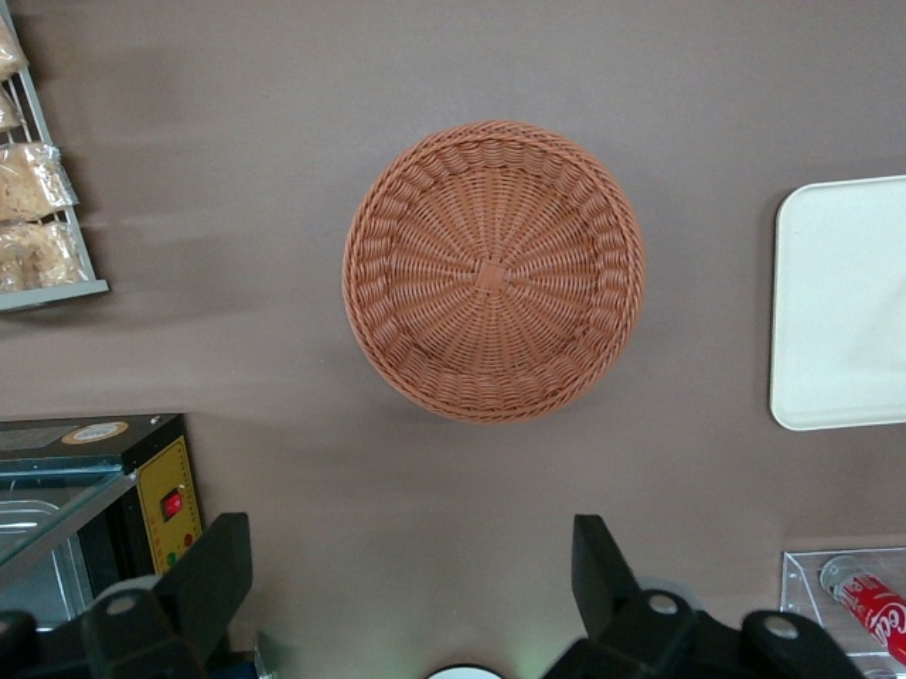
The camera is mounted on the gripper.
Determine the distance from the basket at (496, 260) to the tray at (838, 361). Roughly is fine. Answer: 39 centimeters.
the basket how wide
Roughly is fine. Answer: 29 centimeters.
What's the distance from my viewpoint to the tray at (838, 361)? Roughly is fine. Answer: 59 centimeters.
